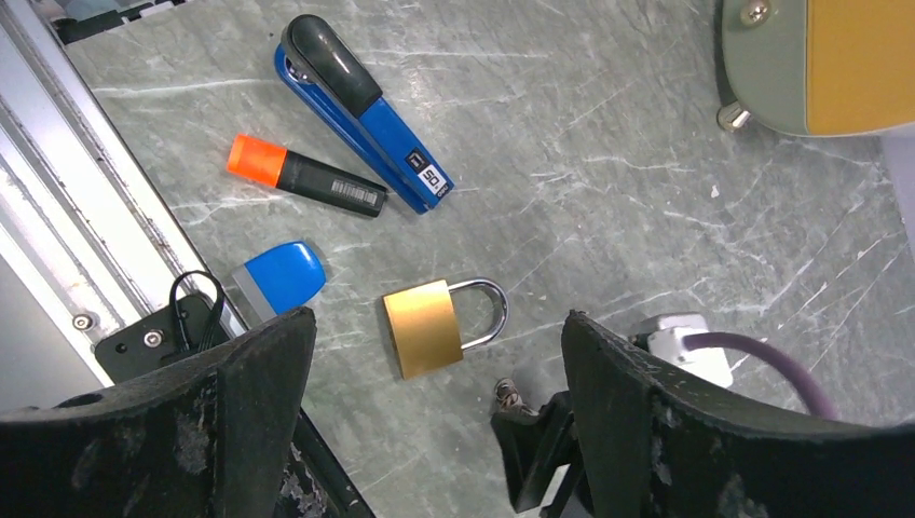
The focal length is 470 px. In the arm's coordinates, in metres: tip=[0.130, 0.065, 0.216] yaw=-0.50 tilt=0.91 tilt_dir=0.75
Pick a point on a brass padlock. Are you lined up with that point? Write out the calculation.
Brass padlock: at (429, 348)
Going straight down, the gripper lands at: (341, 274)
Gap right in the picture ≈ 0.064 m
Gap up in the picture ≈ -0.056 m
Picture right, in the arm's axes = (cos(yaw), sin(yaw)) = (cos(-0.50), sin(-0.50)) = (0.878, -0.479)
Picture up, in the arm's axes = (-sin(yaw), cos(yaw)) = (0.479, 0.878)
Move = gap right × picture right + gap up × picture up = 0.064 × (0.878, -0.479) + (-0.056) × (0.479, 0.878) = (0.029, -0.080) m
Target = tip + move = (0.130, 0.065) + (0.029, -0.080) = (0.159, -0.015) m
Distance to move = √(0.029² + (-0.080)²) = 0.085 m
Lined up (within 0.02 m)? 0.085 ≥ 0.02, so no
